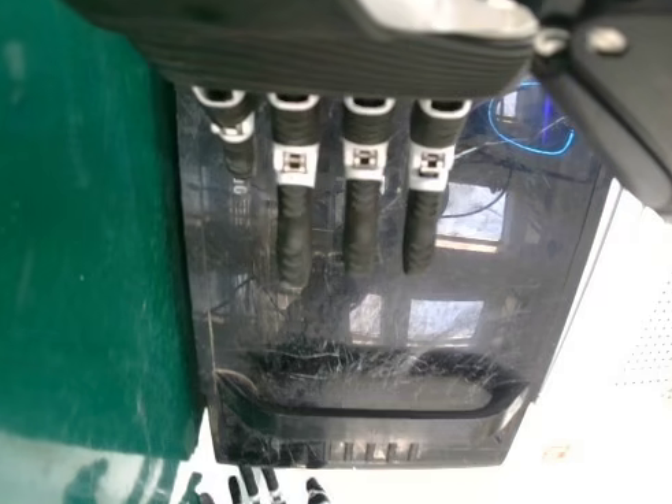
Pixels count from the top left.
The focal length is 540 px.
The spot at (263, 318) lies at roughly 31.7 cm from the camera.
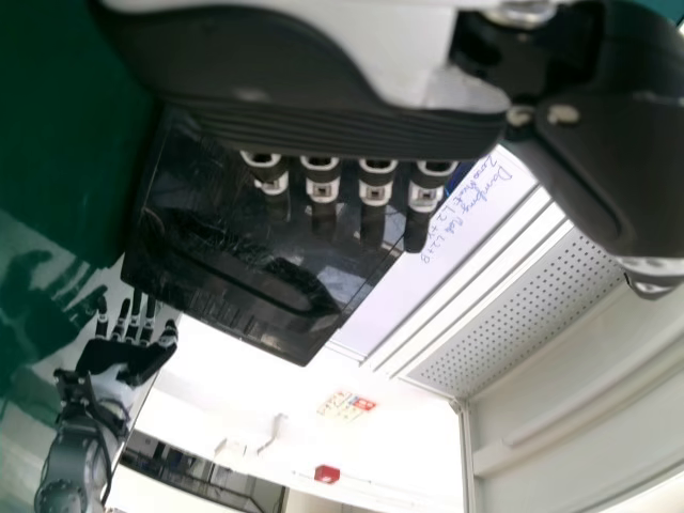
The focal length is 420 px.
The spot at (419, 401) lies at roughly 101.9 cm from the camera.
